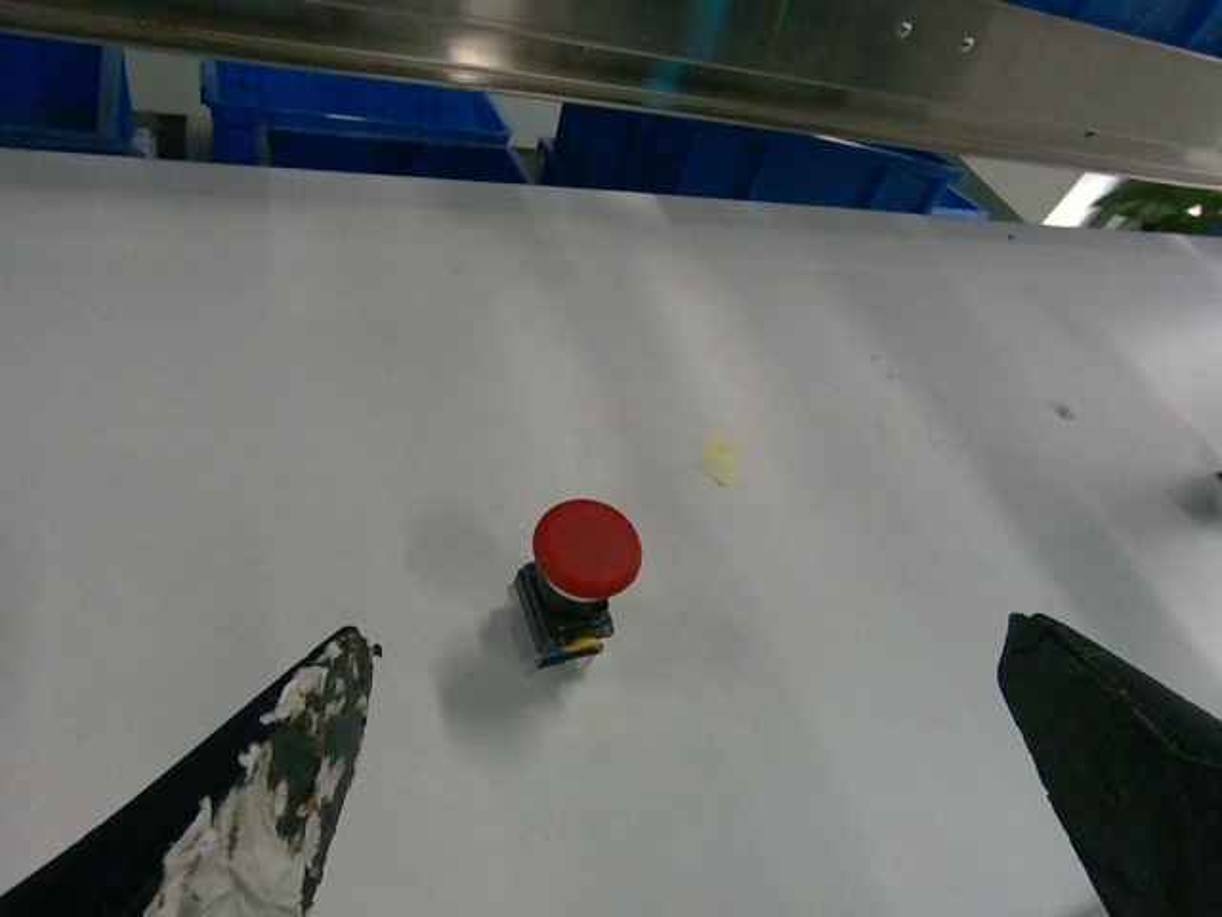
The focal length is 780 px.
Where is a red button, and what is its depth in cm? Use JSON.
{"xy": [587, 545], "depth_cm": 26.3}
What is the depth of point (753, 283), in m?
0.529
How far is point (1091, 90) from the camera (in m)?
0.579
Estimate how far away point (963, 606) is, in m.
0.405
